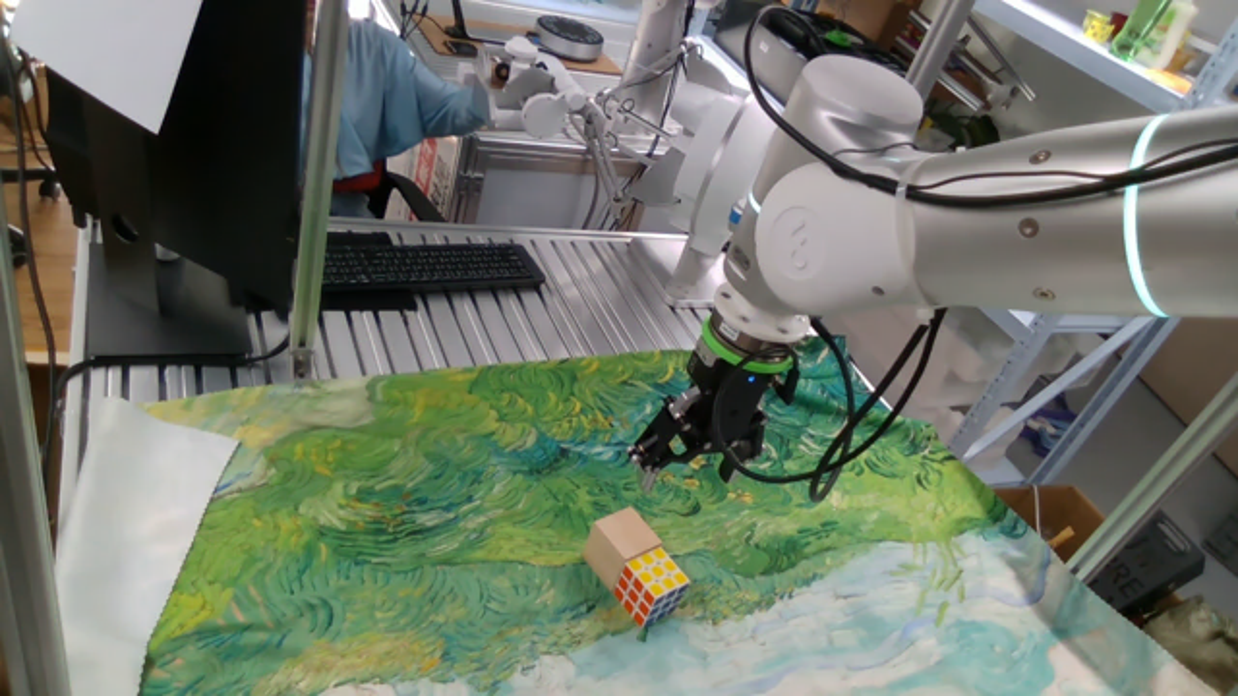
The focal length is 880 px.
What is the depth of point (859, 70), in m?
0.629
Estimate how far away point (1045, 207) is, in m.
0.435
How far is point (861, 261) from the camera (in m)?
0.522
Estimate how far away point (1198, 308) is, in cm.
40.8
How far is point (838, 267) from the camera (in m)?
0.534
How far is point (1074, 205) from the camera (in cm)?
42.4
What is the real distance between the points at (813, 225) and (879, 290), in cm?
5.7
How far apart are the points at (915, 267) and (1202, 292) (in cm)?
14.1
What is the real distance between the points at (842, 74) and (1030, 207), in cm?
23.8
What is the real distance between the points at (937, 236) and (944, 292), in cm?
3.6
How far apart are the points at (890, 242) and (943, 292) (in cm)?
4.1
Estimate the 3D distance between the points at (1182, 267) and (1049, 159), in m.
0.084
